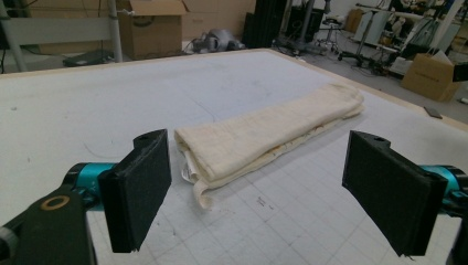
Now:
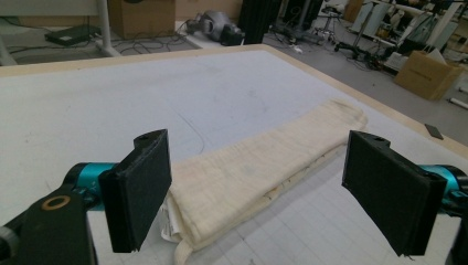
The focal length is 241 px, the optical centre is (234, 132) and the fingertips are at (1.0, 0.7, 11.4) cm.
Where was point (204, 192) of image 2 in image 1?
[216, 147]
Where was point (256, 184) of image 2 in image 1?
[261, 141]
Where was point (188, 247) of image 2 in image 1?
[204, 184]
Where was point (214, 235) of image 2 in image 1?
[226, 178]
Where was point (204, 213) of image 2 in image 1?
[217, 160]
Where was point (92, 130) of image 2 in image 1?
[118, 110]
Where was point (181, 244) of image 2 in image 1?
[198, 183]
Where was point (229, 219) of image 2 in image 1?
[238, 164]
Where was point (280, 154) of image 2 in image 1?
[282, 121]
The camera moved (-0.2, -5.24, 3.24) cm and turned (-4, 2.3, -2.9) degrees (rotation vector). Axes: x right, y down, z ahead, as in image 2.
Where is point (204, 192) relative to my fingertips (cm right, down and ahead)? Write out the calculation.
Same point in image 1: (216, 147)
Lens distortion: small
With the camera's turn undone = (216, 147) rotated by (4, -2.3, 2.9) degrees = (206, 129)
Shift in y = 129 − 192 = -63 px
Pixels from centre = 129 − 132 = -3 px
Depth = (focal length × move down − pixels from centre × move ahead) / shift = (241 × (-5.24) − (-3) × 3.24) / (-63) = (-1262.84 − (-9.72)) / (-63) = -1253.12 / (-63) = 19.9 cm
Right of the camera = (x − centre x) × depth / focal length = (204 − 234) × 19.9 / 241 = -2.5 cm
Down from the camera = (y − centre y) × depth / focal length = (192 − 132) × 19.9 / 241 = 5.0 cm
From the fingertips = (right, down, depth) − fingertips = (-2.5, 5.0, 19.9) − (1.0, 0.7, 11.4) = (-3.5, 4.3, 8.5) cm
Between the fingers? no
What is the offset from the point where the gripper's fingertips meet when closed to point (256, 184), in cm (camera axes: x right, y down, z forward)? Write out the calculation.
Same point in image 1: (261, 141)
Lens distortion: small
With the camera's turn undone = (261, 141) rotated by (4, -2.3, 2.9) degrees = (251, 125)
Shift in y = 125 − 184 = -59 px
Pixels from centre = 125 − 132 = -7 px
Depth = (focal length × move down − pixels from centre × move ahead) / shift = (241 × (-5.24) − (-7) × 3.24) / (-59) = (-1262.84 − (-22.68)) / (-59) = -1240.16 / (-59) = 21.0 cm
Right of the camera = (x − centre x) × depth / focal length = (256 − 234) × 21.0 / 241 = 1.9 cm
Down from the camera = (y − centre y) × depth / focal length = (184 − 132) × 21.0 / 241 = 4.5 cm
From the fingertips = (right, down, depth) − fingertips = (1.9, 4.5, 21.0) − (1.0, 0.7, 11.4) = (0.9, 3.8, 9.6) cm
Between the fingers? no
